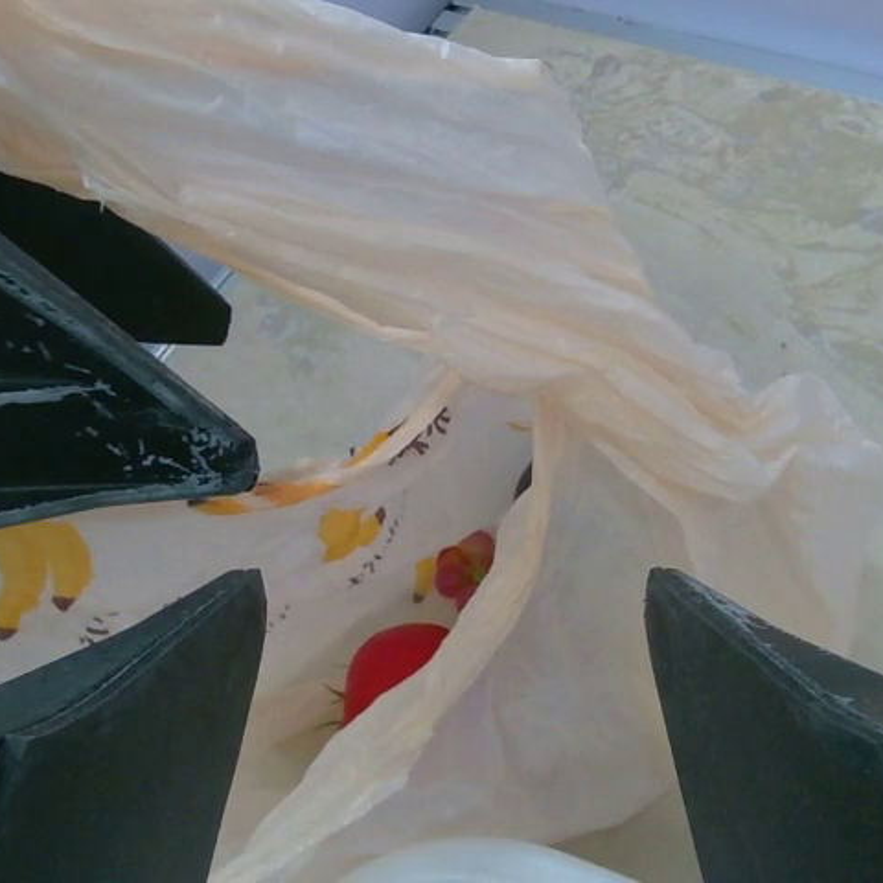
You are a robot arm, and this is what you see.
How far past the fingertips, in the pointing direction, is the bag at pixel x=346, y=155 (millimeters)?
Around 74 mm forward.
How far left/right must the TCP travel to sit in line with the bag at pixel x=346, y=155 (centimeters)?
It's 2.2 cm left.
